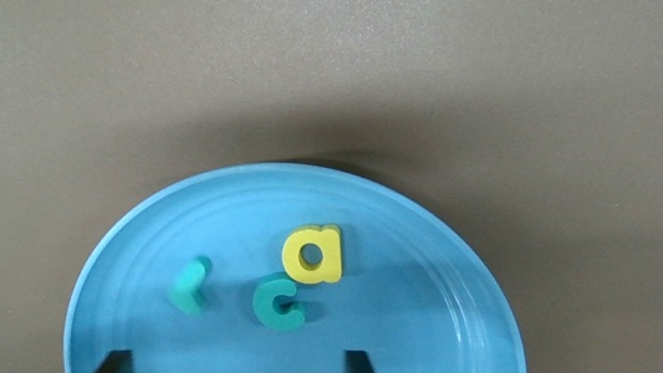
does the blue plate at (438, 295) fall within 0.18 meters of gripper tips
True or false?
true

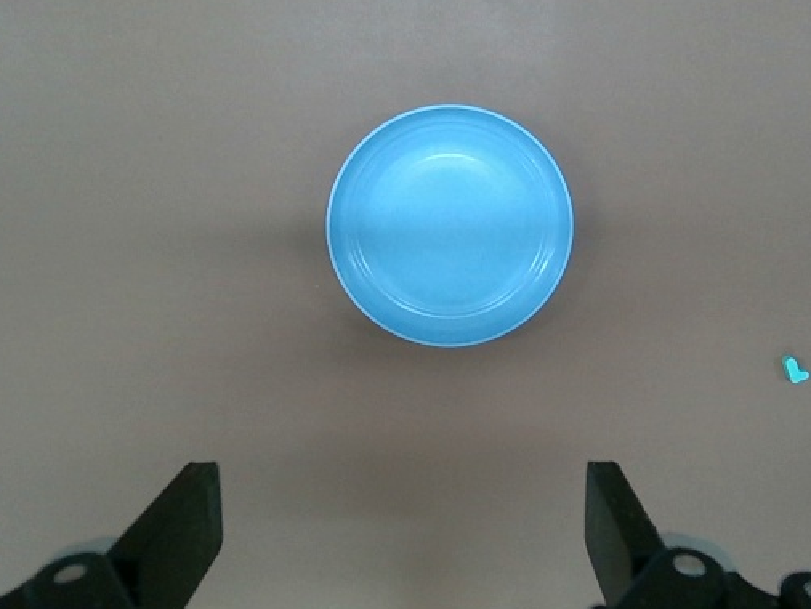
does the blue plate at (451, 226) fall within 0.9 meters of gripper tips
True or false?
true

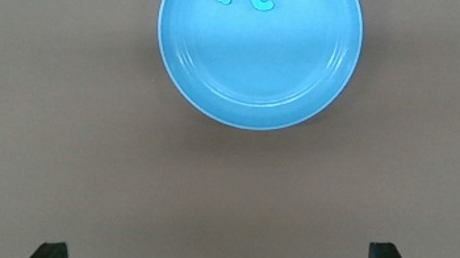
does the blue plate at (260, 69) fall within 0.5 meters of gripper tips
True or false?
true

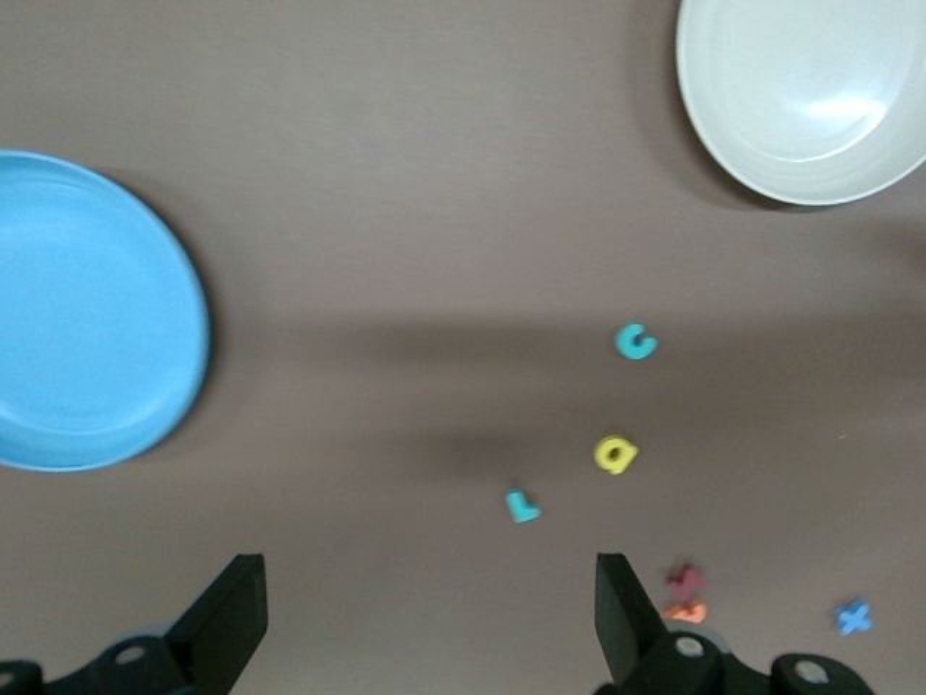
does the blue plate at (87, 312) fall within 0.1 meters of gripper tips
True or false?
false

